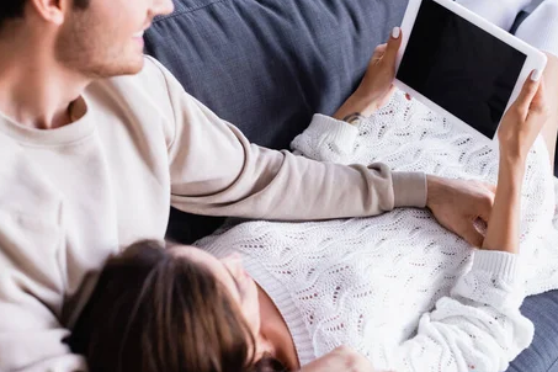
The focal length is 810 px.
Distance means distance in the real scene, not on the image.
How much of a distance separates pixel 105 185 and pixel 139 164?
11 cm

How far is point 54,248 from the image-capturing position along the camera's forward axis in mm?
980

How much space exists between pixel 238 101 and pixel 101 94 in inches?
15.0

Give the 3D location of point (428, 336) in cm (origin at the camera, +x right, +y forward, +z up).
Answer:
(23, 129, -24)

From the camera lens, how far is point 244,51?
149 cm

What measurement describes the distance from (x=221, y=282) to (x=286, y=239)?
323 millimetres

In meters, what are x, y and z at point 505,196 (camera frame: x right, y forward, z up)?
(0.39, 1.40, -0.02)

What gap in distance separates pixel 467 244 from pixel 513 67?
32 cm

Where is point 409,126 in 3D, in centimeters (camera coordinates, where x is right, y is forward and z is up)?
(26, 164, 12)

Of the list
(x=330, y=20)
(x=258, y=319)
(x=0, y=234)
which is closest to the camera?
(x=0, y=234)

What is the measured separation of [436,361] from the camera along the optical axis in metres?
1.24

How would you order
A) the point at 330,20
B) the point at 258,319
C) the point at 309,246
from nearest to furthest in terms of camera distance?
the point at 258,319 → the point at 309,246 → the point at 330,20

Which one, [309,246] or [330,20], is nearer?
[309,246]

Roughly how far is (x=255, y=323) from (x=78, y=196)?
302 mm

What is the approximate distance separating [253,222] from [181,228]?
147mm

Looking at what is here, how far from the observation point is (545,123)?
160cm

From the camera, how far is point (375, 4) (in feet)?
5.67

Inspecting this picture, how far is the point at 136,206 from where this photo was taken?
114 cm

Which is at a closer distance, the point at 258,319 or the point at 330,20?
the point at 258,319

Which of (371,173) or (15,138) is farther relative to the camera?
(371,173)

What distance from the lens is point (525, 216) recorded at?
1493mm

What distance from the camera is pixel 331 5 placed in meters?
1.65

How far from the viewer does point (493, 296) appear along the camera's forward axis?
132 cm
